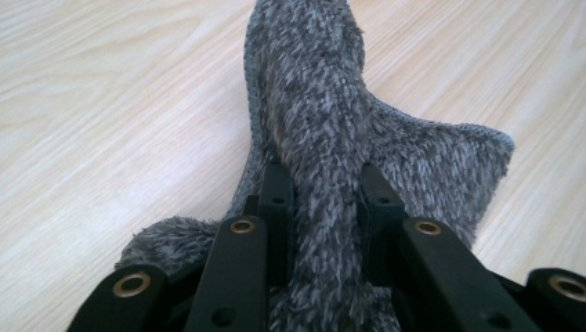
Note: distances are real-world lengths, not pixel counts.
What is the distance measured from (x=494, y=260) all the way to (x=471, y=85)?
0.10 m

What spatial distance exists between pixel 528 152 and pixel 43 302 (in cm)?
22.8

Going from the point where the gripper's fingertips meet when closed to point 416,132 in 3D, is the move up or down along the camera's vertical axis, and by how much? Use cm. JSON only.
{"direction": "up", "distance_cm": 2.2}

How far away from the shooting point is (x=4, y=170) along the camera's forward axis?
0.13m

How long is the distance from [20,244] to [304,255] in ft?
0.39

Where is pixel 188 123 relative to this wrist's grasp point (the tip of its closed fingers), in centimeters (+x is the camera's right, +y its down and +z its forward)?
(-6.1, -2.8, 3.4)

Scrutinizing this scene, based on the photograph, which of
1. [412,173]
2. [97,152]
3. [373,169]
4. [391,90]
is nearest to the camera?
[373,169]

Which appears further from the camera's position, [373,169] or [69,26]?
[69,26]

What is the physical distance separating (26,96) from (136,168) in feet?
0.23

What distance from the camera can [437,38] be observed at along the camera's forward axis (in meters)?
0.18

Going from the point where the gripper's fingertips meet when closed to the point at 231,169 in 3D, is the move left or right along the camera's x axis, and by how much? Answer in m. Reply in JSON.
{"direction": "left", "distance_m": 0.038}

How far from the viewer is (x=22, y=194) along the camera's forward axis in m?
0.13

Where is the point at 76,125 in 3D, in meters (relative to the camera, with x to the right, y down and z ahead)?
(-0.104, -0.020, 0.143)

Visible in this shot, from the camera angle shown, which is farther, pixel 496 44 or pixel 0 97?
pixel 496 44

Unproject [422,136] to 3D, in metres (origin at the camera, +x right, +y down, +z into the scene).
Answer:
(0.055, -0.013, 0.128)

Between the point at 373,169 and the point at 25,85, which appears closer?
the point at 373,169

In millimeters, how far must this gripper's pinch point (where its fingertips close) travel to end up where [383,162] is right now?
27

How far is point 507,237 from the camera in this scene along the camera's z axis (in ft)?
0.44

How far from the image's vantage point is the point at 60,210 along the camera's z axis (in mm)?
126

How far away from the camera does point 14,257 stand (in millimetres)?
118

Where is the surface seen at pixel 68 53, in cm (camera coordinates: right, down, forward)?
(-12.1, -6.1, 16.0)

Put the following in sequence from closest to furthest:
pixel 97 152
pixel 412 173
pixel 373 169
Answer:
pixel 373 169, pixel 412 173, pixel 97 152

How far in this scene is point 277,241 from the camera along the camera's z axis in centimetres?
7.8

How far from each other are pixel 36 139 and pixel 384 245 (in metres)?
0.16

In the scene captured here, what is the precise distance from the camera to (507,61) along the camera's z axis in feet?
0.59

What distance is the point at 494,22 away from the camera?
0.632 ft
